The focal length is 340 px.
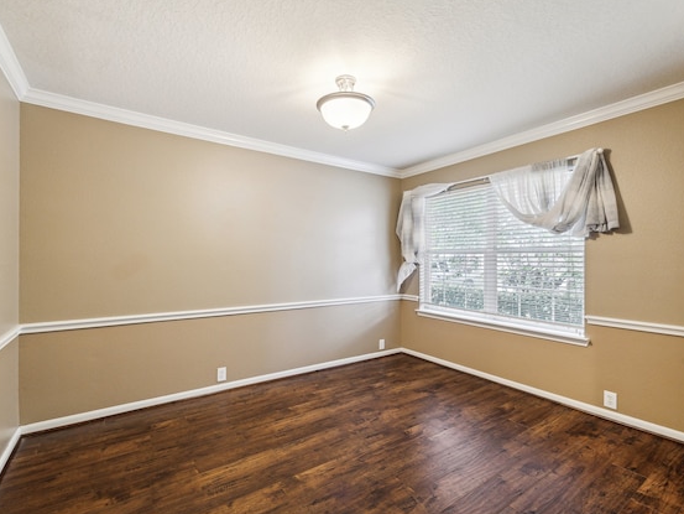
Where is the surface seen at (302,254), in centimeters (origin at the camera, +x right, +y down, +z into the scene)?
(-46, -3, 391)

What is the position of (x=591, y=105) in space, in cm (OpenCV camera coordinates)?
(204, -124, 272)

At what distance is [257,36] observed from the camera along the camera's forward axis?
190cm

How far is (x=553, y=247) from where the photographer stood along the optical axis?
3.17m

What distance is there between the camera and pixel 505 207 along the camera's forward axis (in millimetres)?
3552

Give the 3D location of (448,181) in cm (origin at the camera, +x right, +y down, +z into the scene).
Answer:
(131, -93, 412)

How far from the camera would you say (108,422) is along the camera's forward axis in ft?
8.93

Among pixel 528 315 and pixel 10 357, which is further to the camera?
pixel 528 315

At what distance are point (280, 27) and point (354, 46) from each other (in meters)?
0.44

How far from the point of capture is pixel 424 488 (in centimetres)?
195

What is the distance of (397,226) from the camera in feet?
15.3

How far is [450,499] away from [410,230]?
3144 mm

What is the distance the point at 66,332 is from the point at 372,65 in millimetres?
3048

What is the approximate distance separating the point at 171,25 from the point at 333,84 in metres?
1.06

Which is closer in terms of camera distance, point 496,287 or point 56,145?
point 56,145

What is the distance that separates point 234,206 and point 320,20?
208cm

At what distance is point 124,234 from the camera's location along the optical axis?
2.90 metres

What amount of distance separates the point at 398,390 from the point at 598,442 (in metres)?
1.62

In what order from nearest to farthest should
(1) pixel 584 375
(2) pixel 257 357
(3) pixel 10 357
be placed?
(3) pixel 10 357 < (1) pixel 584 375 < (2) pixel 257 357

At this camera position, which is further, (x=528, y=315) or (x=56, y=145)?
(x=528, y=315)

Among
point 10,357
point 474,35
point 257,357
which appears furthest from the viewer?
point 257,357

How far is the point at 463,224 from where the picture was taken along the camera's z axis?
4.03m

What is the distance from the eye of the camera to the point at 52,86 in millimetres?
2457
